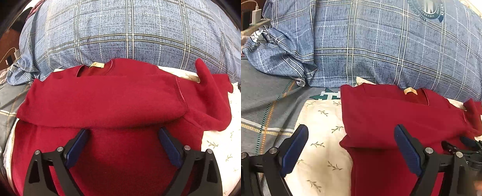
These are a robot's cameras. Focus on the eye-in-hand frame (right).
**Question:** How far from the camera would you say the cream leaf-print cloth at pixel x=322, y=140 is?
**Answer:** The depth is 0.199 metres.

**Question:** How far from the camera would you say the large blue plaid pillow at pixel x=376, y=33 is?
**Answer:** The depth is 0.294 metres.

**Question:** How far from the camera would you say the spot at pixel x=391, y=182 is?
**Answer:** The depth is 0.148 metres.

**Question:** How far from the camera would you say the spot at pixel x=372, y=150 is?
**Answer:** The depth is 0.184 metres.

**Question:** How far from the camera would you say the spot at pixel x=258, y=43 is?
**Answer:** The depth is 0.199 metres.

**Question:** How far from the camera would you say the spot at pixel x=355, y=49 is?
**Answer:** The depth is 0.300 metres.

